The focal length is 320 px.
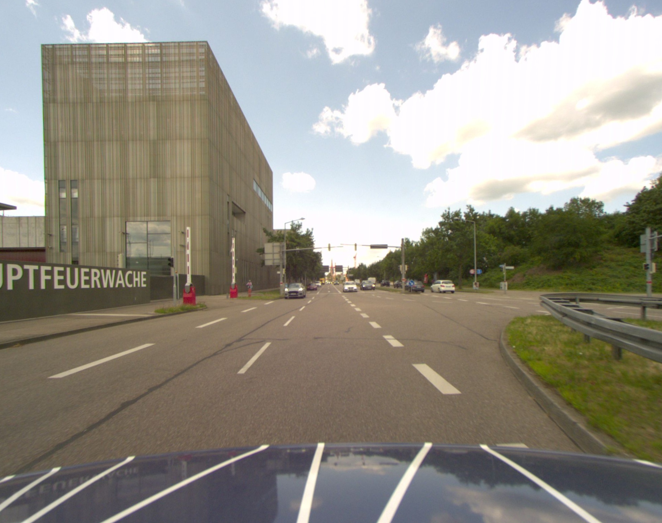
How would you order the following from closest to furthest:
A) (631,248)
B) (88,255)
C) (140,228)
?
(88,255) → (140,228) → (631,248)

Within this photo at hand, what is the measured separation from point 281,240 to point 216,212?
11.6m

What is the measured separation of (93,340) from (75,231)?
32.3 metres

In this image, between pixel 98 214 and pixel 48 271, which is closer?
pixel 48 271

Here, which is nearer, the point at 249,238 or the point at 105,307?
the point at 105,307

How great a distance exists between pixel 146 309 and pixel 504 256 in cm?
5439

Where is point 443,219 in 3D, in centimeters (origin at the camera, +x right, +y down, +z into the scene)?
(1743, -643, 5048)

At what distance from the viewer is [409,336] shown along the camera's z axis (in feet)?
30.5

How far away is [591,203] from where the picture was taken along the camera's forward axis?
212 ft

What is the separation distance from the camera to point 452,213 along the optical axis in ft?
166

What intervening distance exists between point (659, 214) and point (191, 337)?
200ft

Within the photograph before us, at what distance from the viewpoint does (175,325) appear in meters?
12.8

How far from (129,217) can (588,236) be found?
55802 millimetres

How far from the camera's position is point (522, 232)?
60466 mm

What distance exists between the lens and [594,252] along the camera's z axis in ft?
153

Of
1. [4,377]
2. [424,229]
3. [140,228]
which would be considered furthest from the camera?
[424,229]

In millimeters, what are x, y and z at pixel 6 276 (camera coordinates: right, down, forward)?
(-12680, 609, 11939)

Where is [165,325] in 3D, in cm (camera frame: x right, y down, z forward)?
(-686, 266, 1271)

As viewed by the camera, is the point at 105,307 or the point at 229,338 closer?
the point at 229,338

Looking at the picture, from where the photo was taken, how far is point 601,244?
144ft

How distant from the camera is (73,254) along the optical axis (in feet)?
110

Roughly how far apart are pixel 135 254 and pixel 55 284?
2307 centimetres

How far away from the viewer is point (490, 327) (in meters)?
10.8
